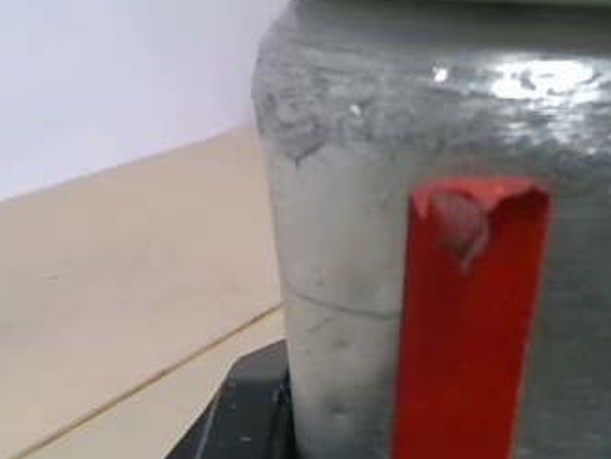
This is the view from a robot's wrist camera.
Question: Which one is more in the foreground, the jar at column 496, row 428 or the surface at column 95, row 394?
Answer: the jar at column 496, row 428

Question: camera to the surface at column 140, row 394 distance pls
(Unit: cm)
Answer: 32.9 cm

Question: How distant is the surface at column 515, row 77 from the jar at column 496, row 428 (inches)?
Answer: 1.1 in

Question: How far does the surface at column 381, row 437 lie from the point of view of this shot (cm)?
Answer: 6.2 cm

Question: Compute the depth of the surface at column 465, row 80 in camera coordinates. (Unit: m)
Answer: 0.056 m

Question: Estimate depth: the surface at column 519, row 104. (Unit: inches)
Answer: 2.2 in

